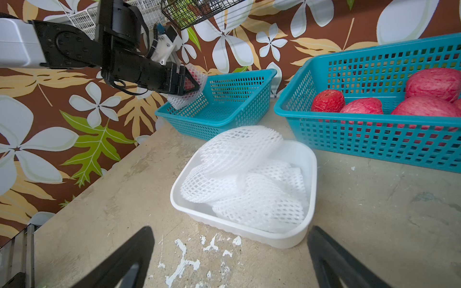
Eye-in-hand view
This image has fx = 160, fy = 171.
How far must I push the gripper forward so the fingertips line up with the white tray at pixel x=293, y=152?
7.6 in

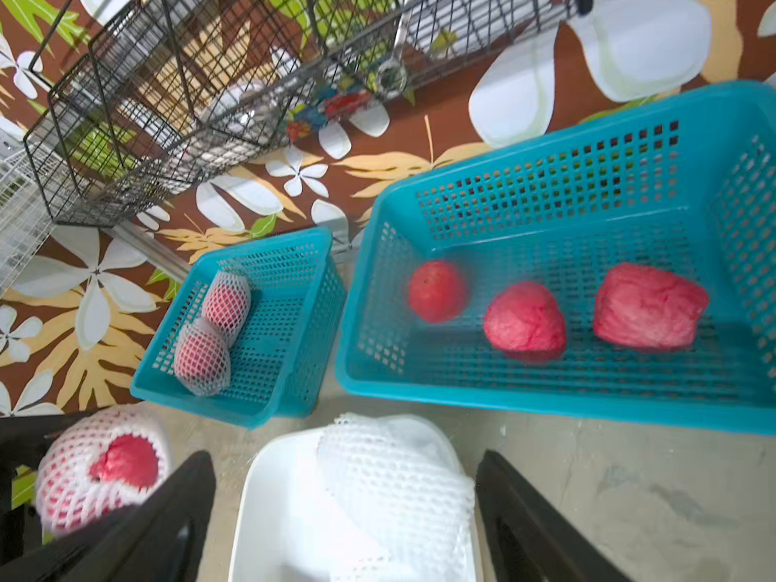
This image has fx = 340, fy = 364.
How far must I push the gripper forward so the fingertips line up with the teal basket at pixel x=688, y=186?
10.6 in

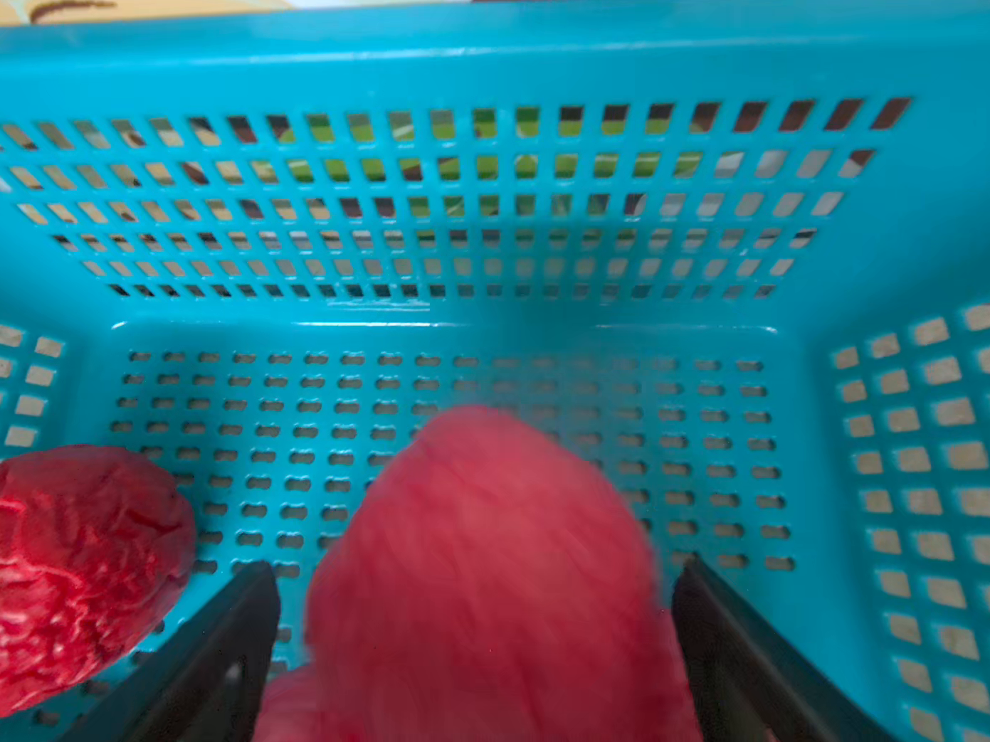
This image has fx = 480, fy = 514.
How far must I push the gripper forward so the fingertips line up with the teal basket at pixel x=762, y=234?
3.3 in

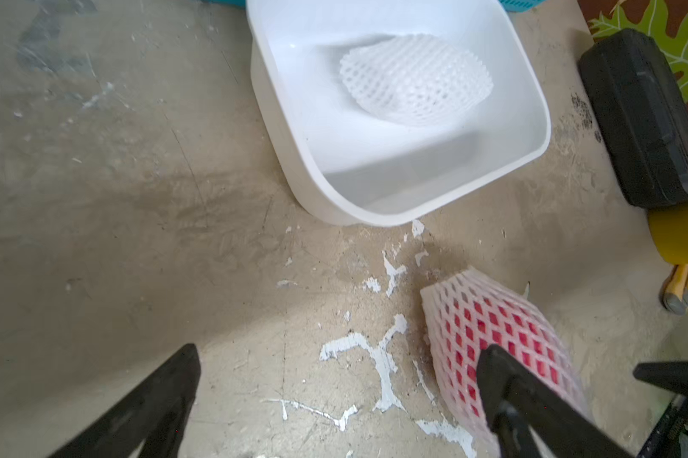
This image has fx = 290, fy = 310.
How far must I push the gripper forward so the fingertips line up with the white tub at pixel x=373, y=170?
6.2 in

